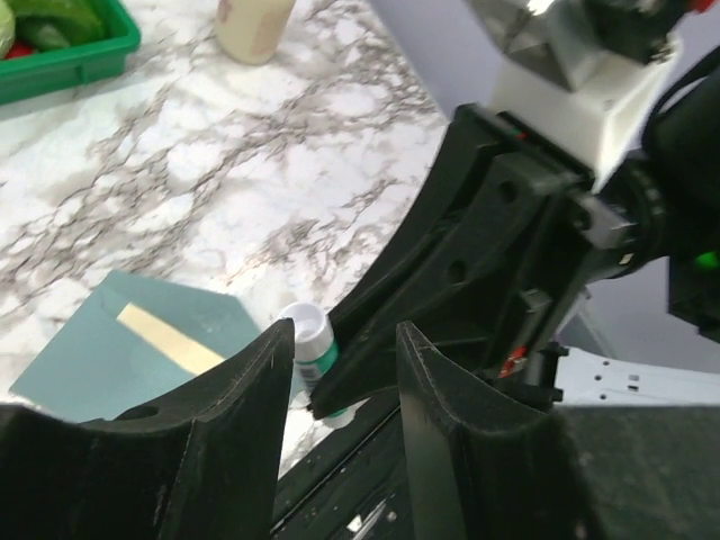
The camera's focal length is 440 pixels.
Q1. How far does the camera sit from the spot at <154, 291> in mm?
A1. Approx. 430 millimetres

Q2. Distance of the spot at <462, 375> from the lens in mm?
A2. Approx. 95 millimetres

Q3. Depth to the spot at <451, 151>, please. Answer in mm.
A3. Approx. 164 millimetres

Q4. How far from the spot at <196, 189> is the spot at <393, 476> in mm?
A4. Approx. 387 millimetres

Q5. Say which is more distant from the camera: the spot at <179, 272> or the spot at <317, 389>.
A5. The spot at <179, 272>

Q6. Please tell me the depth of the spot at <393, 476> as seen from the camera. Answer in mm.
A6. Approx. 495 millimetres

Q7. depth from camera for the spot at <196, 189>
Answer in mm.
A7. Approx. 479 millimetres

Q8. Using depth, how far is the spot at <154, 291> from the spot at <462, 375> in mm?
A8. Approx. 404 millimetres

